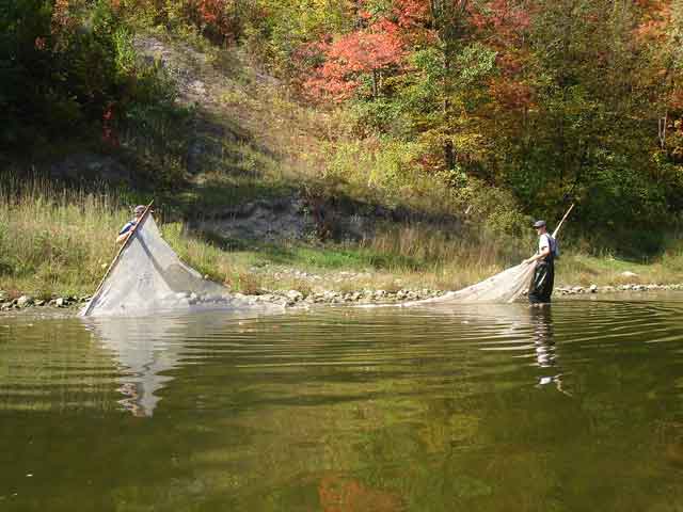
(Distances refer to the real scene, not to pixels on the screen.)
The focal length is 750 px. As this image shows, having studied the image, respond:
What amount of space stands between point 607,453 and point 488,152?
24.3 meters

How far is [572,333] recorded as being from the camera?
835cm

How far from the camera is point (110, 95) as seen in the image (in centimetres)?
2250

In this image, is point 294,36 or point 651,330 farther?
point 294,36

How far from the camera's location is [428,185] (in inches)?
960

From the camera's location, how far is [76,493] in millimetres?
2773

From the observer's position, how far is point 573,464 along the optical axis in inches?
121

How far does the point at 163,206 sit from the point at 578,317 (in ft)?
40.9

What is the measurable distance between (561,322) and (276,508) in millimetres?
7785

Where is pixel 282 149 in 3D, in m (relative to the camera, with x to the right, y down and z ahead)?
(-2.00, -3.58, 25.42)

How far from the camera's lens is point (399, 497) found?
107 inches

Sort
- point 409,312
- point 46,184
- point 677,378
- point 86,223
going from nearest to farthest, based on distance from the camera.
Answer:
point 677,378, point 409,312, point 86,223, point 46,184

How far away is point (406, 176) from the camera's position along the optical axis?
23.9 metres

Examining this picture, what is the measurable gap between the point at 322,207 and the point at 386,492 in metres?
18.6

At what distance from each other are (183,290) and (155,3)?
2257cm

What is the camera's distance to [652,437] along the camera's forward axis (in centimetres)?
349

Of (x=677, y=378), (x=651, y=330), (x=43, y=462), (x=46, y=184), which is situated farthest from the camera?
(x=46, y=184)

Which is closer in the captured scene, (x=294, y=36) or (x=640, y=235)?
(x=640, y=235)

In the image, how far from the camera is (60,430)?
3.72m

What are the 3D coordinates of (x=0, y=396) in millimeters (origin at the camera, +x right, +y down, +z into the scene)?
(-2103, 866, 4652)

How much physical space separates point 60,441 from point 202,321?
6.85 metres

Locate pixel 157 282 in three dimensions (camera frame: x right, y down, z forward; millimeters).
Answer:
(-2868, 407, 11750)

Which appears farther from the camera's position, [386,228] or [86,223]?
[386,228]
